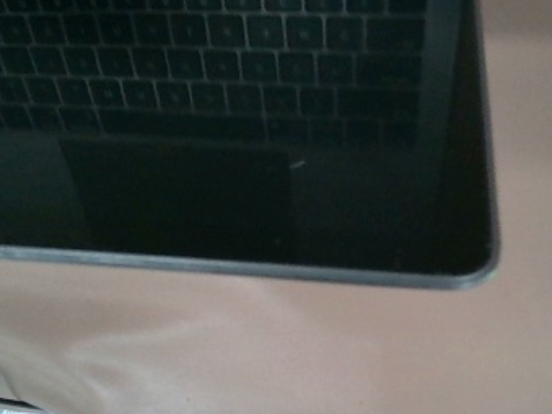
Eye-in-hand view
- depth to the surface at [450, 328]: 18 inches.
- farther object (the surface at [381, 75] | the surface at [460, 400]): The surface at [460, 400].
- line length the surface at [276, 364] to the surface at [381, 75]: 16 inches.
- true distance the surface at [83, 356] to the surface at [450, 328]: 13 inches.
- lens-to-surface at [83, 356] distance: 23 inches.
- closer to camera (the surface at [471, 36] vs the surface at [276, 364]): The surface at [471, 36].
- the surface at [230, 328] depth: 20 inches.
